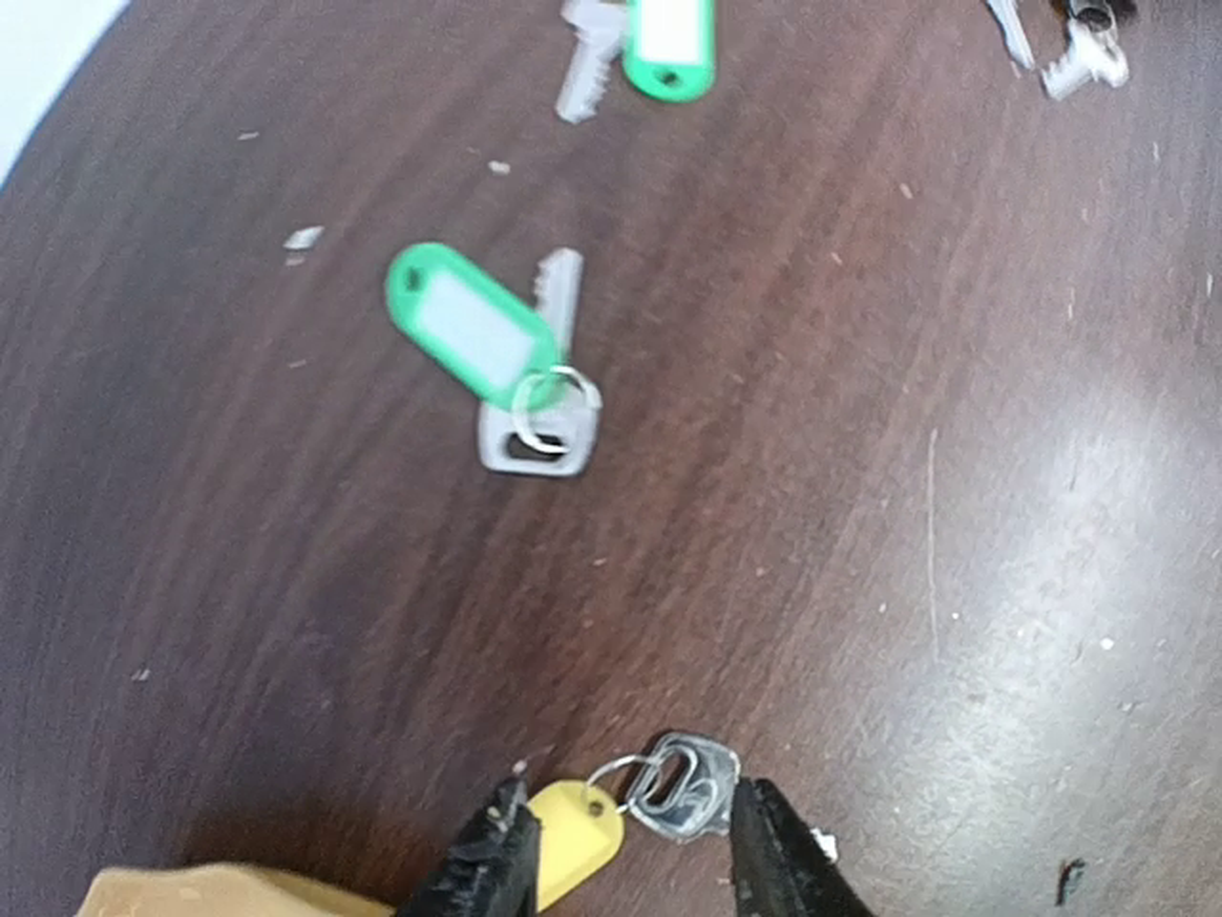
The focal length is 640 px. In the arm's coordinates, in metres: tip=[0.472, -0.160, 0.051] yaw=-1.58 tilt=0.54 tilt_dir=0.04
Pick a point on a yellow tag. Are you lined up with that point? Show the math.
Yellow tag: pixel (583, 822)
Spot straight below the gripper: (643, 734)
Error right in the image ≈ -0.013 m
Error up in the image ≈ -0.019 m
Image right, in the arm's axes = (cos(yaw), sin(yaw)) = (cos(-1.58), sin(-1.58)) = (-0.009, -1.000)
Image up, in the arm's axes = (-sin(yaw), cos(yaw)) = (1.000, -0.009)
Move = error right × image right + error up × image up = -0.013 × (-0.009, -1.000) + (-0.019) × (1.000, -0.009) = (-0.019, 0.013) m
Target = tip + move = (0.472, -0.160) + (-0.019, 0.013) = (0.453, -0.147) m
Distance to move = √((-0.019)² + 0.013²) = 0.023 m
Lined up (within 0.02 m)? 0.023 ≥ 0.02, so no
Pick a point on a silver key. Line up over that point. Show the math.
Silver key: pixel (600, 23)
Spot straight below the gripper: (643, 734)
Error right in the image ≈ -0.010 m
Error up in the image ≈ 0.182 m
Image right, in the arm's axes = (cos(yaw), sin(yaw)) = (cos(-1.58), sin(-1.58)) = (-0.009, -1.000)
Image up, in the arm's axes = (-sin(yaw), cos(yaw)) = (1.000, -0.009)
Move = error right × image right + error up × image up = -0.010 × (-0.009, -1.000) + 0.182 × (1.000, -0.009) = (0.182, 0.008) m
Target = tip + move = (0.472, -0.160) + (0.182, 0.008) = (0.654, -0.152) m
Distance to move = √(0.182² + 0.008²) = 0.182 m
Lined up to begin with (within 0.02 m)? 0.182 ≥ 0.02, so no
